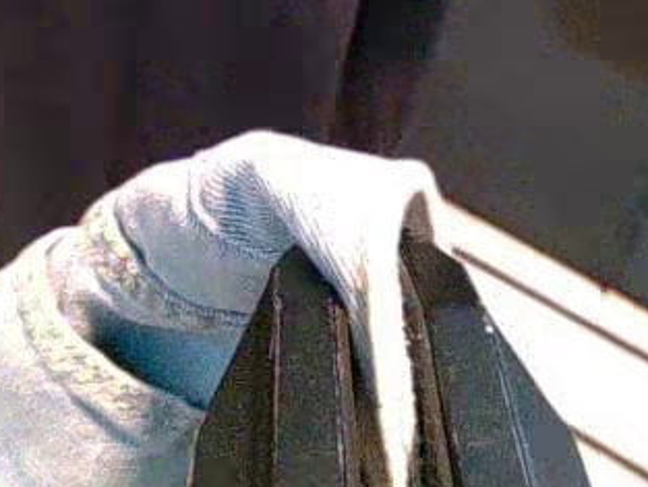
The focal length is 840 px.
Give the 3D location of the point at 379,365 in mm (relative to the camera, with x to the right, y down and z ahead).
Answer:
(5, 11, 78)

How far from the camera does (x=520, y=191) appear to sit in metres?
0.972

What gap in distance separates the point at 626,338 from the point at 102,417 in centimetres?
83.2

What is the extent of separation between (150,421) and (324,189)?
5.7cm

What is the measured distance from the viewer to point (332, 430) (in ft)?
0.236

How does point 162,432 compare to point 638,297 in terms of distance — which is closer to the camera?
point 162,432

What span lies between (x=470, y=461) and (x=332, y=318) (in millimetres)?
19

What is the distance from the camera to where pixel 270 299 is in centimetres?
8.5

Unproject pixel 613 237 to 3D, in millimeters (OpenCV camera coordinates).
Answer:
(324, -9, 949)

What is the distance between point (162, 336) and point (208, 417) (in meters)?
0.045

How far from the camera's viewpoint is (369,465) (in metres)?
0.077

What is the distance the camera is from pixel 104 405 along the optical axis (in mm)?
126

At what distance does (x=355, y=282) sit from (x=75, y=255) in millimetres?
60

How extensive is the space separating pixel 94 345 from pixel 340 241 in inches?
2.27

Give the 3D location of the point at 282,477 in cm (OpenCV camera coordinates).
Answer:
(-0.3, 1.9, 6.8)

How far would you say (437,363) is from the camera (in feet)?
0.260

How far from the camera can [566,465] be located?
2.93 inches

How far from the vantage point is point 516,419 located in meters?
0.077

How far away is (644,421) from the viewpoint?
83.8cm
